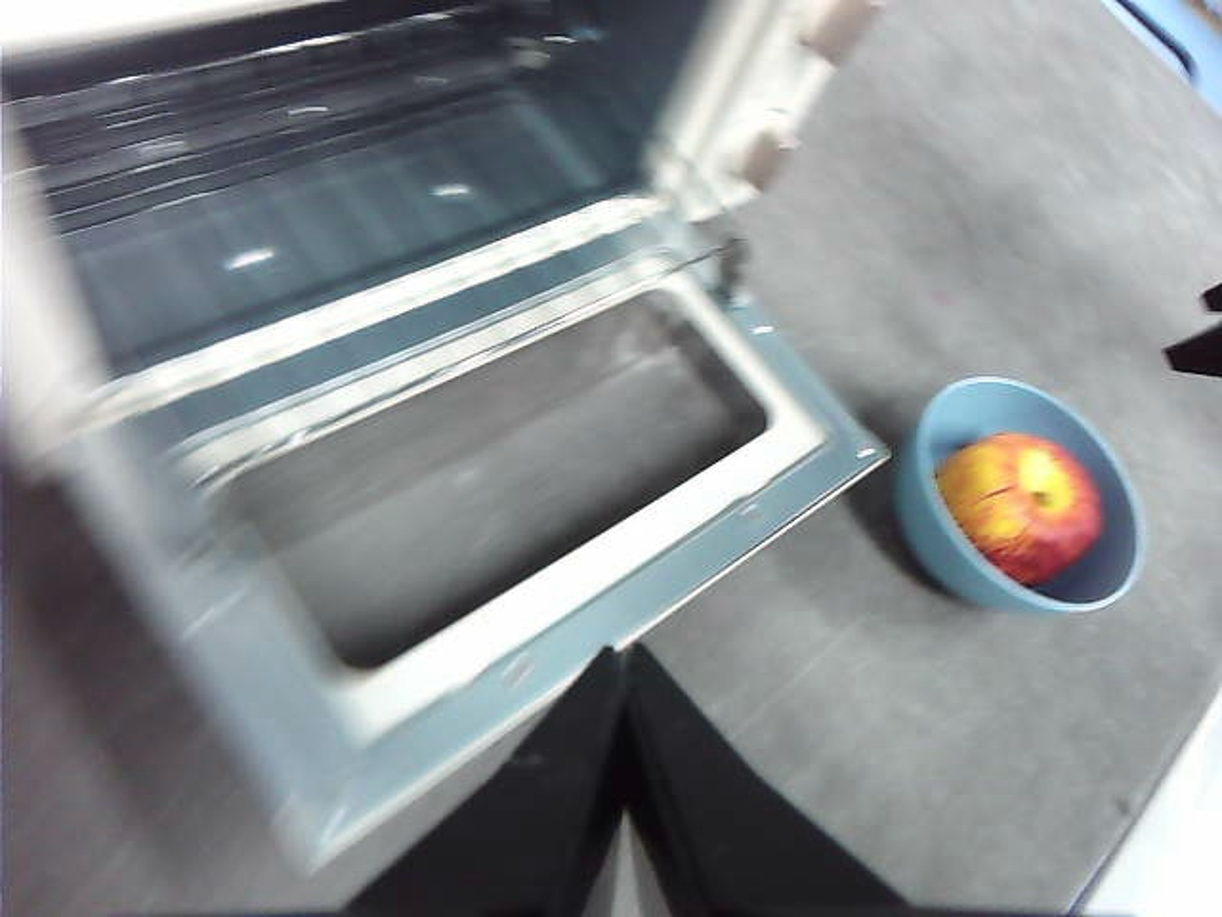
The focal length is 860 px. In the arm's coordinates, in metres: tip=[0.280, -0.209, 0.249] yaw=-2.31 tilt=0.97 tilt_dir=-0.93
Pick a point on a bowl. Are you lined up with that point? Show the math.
Bowl: pixel (955, 423)
Spot straight below the gripper: (458, 895)
Error right in the image ≈ 0.227 m
Error up in the image ≈ 0.219 m
Image right, in the arm's axes = (cos(yaw), sin(yaw)) = (cos(-2.31), sin(-2.31)) = (-0.674, -0.739)
Image up, in the arm's axes = (-sin(yaw), cos(yaw)) = (0.739, -0.674)
Move = error right × image right + error up × image up = 0.227 × (-0.674, -0.739) + 0.219 × (0.739, -0.674) = (0.009, -0.315) m
Target = tip + move = (0.280, -0.209) + (0.009, -0.315) = (0.289, -0.524) m
Length of the move = √(0.009² + (-0.315)²) = 0.315 m
Lined up (within 0.02 m)? 0.315 ≥ 0.02, so no
